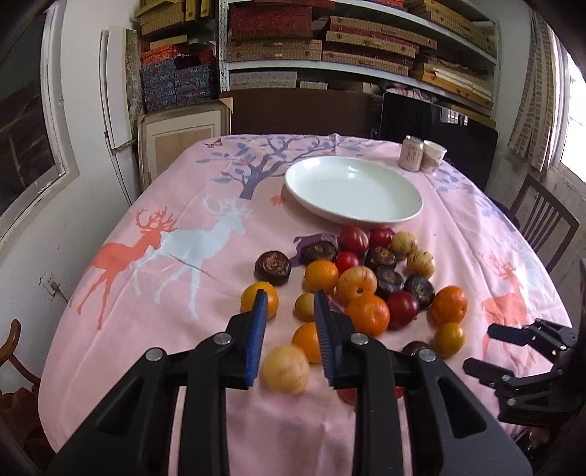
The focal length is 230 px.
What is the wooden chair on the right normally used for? It is normally used for sitting on.
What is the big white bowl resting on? The table with the pink cloth.
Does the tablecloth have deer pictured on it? Yes, it does.
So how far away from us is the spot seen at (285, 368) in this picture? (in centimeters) 13.7 cm
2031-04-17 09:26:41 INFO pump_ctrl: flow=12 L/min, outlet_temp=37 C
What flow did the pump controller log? 12 L/min
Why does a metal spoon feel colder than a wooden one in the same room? Metal conducts heat away from your hand faster than wood does.
